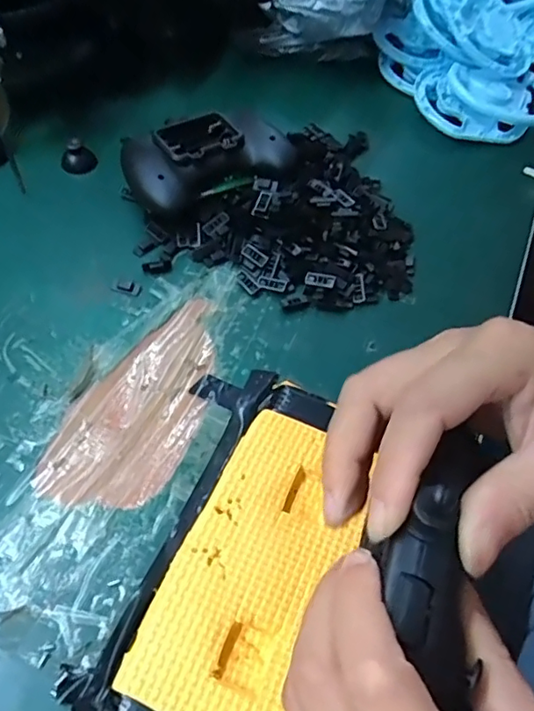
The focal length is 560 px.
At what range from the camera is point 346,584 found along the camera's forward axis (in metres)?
0.168

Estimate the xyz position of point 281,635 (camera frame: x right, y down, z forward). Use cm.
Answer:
(0.6, 12.3, 24.5)

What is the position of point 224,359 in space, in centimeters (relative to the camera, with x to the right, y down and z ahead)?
(-2.6, 0.2, 34.4)

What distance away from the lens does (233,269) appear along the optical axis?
15.07 inches

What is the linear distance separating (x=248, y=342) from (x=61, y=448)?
0.126 metres

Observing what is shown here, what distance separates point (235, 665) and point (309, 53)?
521mm

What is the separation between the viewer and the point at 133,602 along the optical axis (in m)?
0.260

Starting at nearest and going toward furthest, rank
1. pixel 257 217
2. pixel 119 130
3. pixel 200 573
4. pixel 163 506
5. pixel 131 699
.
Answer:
pixel 131 699
pixel 200 573
pixel 163 506
pixel 257 217
pixel 119 130

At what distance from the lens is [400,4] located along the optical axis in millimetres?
509

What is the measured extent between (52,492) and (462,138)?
17.05 inches

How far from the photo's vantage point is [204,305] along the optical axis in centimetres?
36.8

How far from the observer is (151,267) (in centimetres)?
38.3

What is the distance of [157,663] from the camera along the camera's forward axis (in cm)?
23.3

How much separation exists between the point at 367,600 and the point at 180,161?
1.069 feet

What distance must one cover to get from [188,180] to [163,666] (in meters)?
0.301

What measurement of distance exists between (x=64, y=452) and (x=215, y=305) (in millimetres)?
131

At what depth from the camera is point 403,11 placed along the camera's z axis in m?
0.507

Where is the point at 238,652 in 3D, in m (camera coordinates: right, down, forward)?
(-0.013, 0.131, 0.246)

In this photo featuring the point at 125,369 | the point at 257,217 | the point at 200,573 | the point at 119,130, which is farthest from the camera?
the point at 119,130

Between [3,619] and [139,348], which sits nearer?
[3,619]

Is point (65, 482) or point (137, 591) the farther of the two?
point (65, 482)

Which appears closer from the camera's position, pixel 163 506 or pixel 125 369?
pixel 163 506

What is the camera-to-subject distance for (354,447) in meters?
0.197
